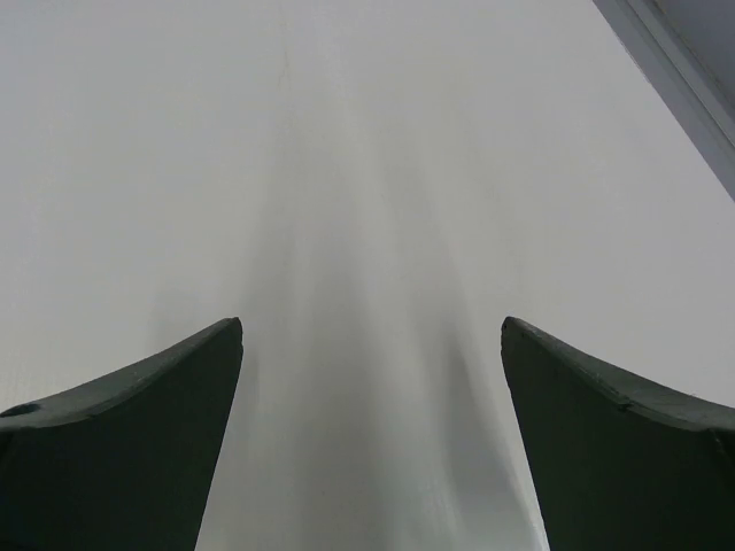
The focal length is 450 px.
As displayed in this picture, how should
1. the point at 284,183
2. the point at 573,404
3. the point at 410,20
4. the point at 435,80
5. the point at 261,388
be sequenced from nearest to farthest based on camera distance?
the point at 573,404, the point at 261,388, the point at 284,183, the point at 435,80, the point at 410,20

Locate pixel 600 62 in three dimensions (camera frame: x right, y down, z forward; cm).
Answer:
(14.7, -14.0, 28.8)

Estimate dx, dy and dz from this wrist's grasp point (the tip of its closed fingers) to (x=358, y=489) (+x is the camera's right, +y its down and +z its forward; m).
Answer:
(-0.004, 0.069, 0.032)

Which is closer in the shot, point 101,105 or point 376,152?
point 376,152

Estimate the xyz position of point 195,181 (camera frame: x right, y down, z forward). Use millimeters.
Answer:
(-103, -57, 261)

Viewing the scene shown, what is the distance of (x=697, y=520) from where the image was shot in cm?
6.2

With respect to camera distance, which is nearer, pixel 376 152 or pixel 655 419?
pixel 655 419

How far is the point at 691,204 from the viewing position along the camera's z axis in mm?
235

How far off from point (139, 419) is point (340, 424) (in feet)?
0.387

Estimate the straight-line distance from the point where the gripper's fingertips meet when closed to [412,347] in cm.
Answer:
6.3

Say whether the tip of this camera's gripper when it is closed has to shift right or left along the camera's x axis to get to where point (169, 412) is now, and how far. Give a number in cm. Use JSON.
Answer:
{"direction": "left", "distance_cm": 4.3}

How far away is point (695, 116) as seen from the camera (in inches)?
10.79

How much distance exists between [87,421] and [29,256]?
22.9cm

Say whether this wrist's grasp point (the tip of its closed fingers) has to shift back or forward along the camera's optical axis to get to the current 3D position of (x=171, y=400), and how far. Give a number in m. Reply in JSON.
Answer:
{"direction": "back", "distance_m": 0.051}

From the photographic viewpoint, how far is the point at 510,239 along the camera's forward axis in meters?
0.230

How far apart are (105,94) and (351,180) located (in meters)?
0.191

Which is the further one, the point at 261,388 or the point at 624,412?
the point at 261,388

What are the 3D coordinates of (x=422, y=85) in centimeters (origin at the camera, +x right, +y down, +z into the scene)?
(3.2, -12.3, 28.6)

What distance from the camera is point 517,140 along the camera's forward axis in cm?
26.0

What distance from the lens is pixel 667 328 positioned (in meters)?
0.204

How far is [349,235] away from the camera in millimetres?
237

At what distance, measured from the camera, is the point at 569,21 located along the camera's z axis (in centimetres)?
30.8

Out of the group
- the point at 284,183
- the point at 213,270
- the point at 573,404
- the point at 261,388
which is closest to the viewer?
the point at 573,404

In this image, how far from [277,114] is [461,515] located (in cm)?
24.3

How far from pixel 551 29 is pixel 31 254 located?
0.354 metres

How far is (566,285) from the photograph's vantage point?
21.7 cm
